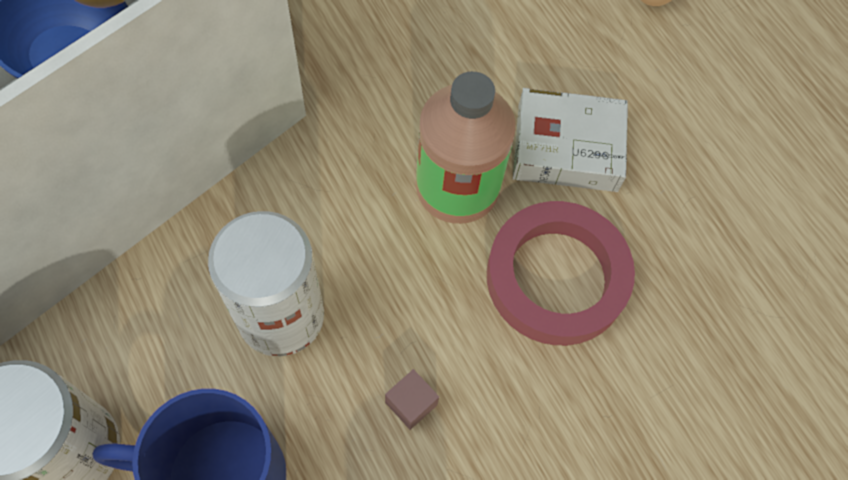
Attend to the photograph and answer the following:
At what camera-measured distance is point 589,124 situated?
70.8 centimetres

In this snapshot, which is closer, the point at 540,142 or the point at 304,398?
the point at 304,398

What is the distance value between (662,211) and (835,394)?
191 millimetres

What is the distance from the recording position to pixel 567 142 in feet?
2.298

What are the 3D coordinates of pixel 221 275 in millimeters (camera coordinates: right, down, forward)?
(-128, 22, 543)

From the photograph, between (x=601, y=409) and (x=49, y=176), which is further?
(x=601, y=409)

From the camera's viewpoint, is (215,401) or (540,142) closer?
(215,401)

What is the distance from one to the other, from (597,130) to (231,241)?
0.320 m

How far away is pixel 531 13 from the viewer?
0.786 metres

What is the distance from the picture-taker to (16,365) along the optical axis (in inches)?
20.76

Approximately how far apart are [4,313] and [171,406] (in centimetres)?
16.7

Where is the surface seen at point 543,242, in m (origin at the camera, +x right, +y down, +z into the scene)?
(0.096, 0.002, 0.695)

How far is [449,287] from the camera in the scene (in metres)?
0.676

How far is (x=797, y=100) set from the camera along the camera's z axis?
29.89 inches

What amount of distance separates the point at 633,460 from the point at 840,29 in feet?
1.488

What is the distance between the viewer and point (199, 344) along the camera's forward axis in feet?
2.132

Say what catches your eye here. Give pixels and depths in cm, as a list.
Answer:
- mug (200, 442): 61.7 cm
- cube (411, 399): 61.1 cm

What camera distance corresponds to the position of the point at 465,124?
594mm
